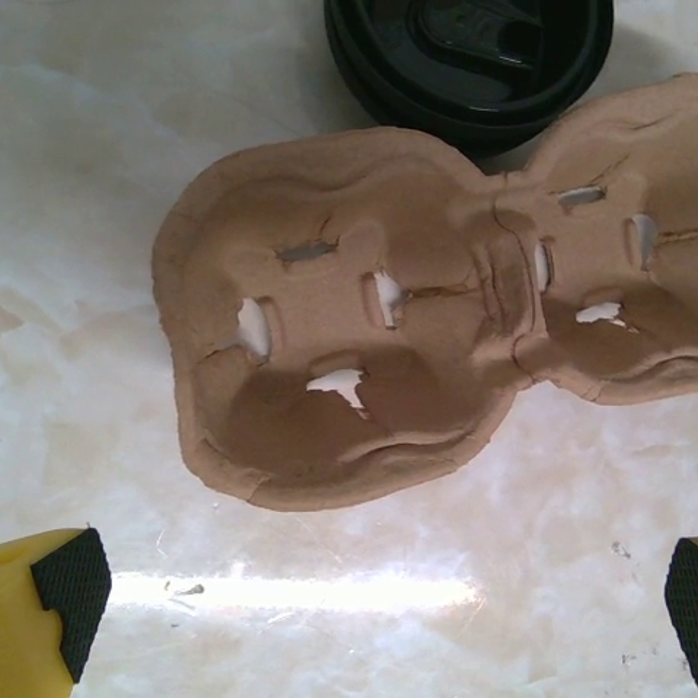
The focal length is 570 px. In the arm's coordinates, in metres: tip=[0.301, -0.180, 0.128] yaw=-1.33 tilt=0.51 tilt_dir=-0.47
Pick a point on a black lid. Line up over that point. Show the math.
Black lid: pixel (477, 73)
Where the gripper would land: (294, 449)
Gap right in the picture: about 0.062 m
Gap up in the picture: about 0.120 m
Picture right, in the arm's axes = (cos(yaw), sin(yaw)) = (cos(-1.33), sin(-1.33)) = (0.238, -0.971)
Picture up, in the arm's axes = (-sin(yaw), cos(yaw)) = (0.971, 0.238)
Move = gap right * picture right + gap up * picture up = 0.062 * (0.238, -0.971) + 0.120 * (0.971, 0.238) = (0.131, -0.032) m
New position = tip + move = (0.301, -0.180) + (0.131, -0.032) = (0.432, -0.212) m
Length of the move = sqrt(0.131^2 + (-0.032)^2) = 0.135 m
Lined up before moving (within 0.02 m)? 0.135 >= 0.02, so no
